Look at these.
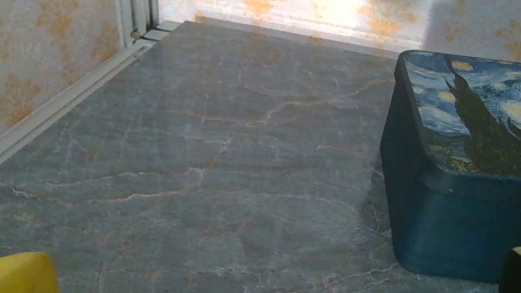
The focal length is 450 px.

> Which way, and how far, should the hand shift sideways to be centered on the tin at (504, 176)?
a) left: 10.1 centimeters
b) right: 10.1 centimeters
b
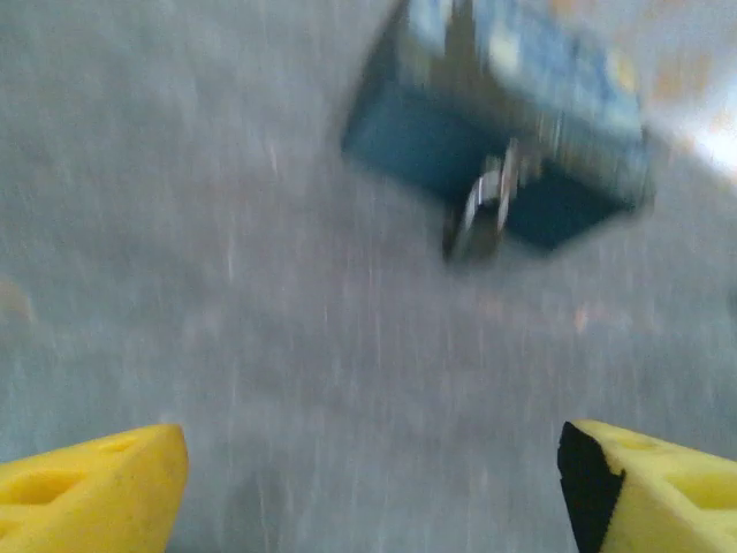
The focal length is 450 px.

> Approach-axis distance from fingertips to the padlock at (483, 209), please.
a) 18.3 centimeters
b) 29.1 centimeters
a
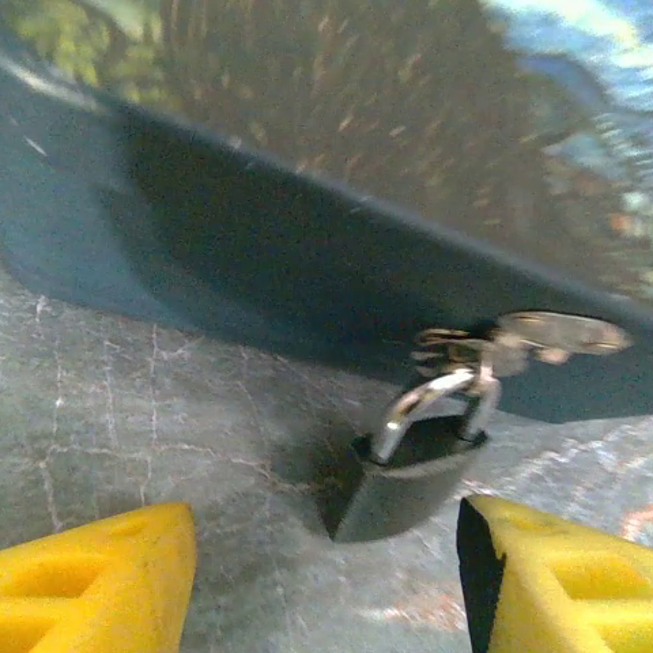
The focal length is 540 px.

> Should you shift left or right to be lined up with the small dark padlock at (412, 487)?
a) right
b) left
a
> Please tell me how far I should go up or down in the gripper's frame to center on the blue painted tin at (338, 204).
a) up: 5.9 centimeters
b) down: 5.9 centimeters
a
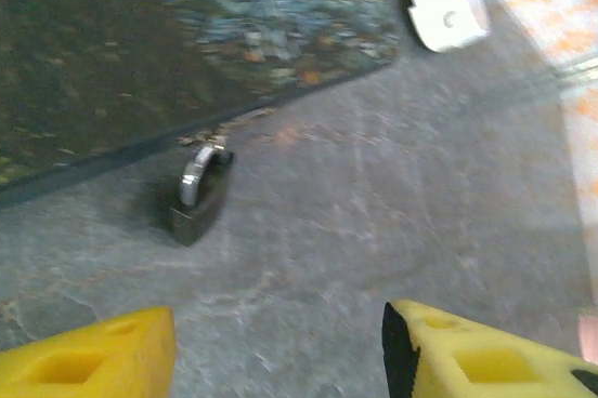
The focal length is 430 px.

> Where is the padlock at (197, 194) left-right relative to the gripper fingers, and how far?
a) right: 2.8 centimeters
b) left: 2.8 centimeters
b
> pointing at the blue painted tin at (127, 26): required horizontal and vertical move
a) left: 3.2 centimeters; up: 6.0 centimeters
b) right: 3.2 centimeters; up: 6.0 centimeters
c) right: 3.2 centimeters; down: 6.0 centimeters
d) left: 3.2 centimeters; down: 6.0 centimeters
a
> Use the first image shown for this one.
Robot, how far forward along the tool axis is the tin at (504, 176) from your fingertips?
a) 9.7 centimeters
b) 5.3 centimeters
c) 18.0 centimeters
a
